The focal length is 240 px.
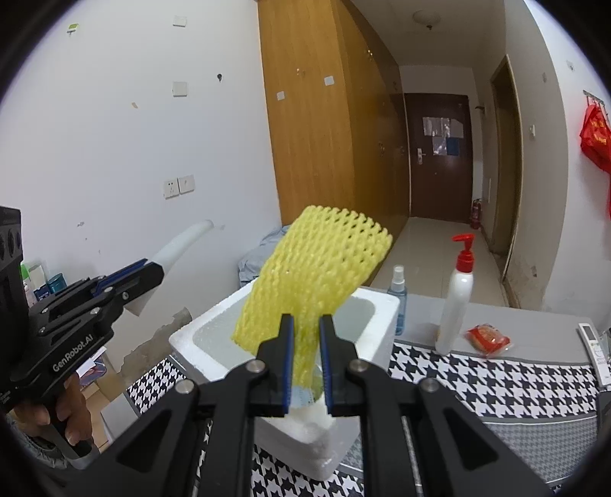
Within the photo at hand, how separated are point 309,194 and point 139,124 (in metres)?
1.120

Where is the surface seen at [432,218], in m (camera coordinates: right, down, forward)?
(2.053, -0.669, 3.364)

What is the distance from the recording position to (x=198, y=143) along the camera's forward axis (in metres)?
1.028

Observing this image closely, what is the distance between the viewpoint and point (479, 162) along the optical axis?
2.564 m

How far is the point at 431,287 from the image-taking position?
5.721ft

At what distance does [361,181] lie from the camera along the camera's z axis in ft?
4.657

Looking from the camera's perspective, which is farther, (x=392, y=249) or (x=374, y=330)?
(x=392, y=249)

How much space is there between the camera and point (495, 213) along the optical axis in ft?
6.594

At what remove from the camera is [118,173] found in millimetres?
713

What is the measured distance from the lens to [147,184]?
0.847 meters

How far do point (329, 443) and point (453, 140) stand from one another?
386.2 cm

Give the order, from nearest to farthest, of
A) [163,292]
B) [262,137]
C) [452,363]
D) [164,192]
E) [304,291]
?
1. [304,291]
2. [452,363]
3. [164,192]
4. [163,292]
5. [262,137]

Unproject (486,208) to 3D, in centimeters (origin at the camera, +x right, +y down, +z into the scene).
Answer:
(245.4, -70.7, 242.9)

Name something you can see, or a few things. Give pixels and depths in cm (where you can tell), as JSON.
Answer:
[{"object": "yellow foam net sleeve", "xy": [317, 268]}, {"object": "small spray bottle", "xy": [399, 294]}, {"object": "red packet", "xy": [489, 338], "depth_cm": 29.3}, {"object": "white foam box", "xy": [378, 306], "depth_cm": 22.2}, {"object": "white remote", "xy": [592, 338]}, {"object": "table", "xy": [497, 386]}]

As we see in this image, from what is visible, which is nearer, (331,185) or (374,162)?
(331,185)

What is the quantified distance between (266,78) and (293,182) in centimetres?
82.0

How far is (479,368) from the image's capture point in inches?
10.64

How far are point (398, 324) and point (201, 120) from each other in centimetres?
128.0
